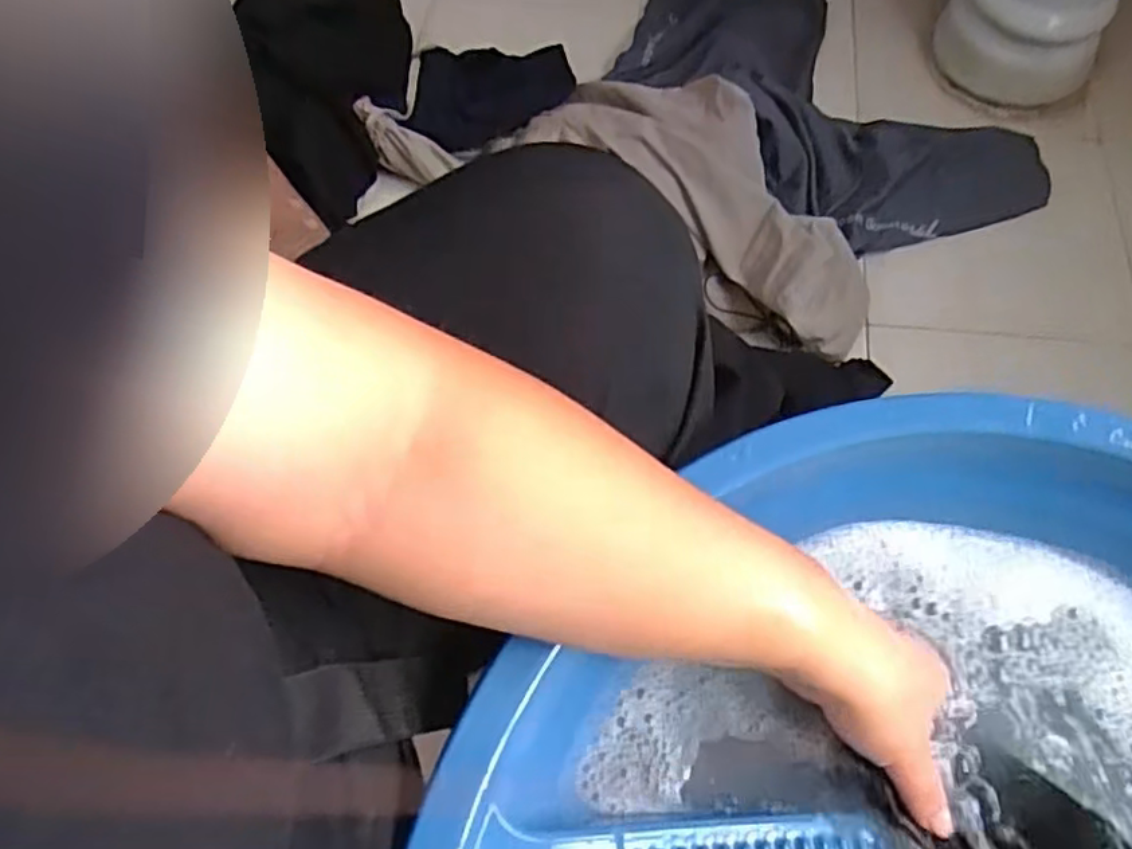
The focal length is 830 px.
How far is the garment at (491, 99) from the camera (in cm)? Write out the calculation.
Endpoints: (414, 92), (575, 89)
Physical size: about 19.7 cm
Size in the image = sqrt((575 - 414)^2 + (92 - 89)^2) = 161 px
Distance from the camera = focal length * physical size / size in the image = 830 * 19.7 / 161 = 101.6 cm
